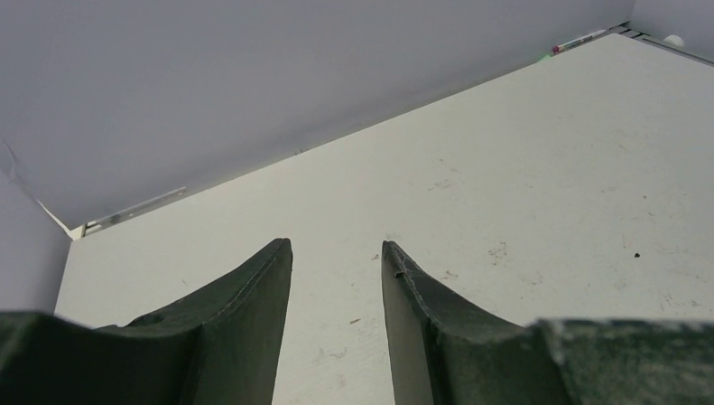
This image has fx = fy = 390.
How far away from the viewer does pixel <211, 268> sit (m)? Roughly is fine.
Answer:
I'd say 0.55 m.
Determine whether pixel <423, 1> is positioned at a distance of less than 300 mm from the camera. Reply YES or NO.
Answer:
NO.
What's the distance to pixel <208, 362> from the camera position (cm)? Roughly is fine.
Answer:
About 6 cm.
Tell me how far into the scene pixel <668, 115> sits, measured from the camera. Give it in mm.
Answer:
Roughly 599 mm from the viewpoint.
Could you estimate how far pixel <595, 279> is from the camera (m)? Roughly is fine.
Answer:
Roughly 0.43 m from the viewpoint.
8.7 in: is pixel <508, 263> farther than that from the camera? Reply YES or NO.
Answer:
YES.
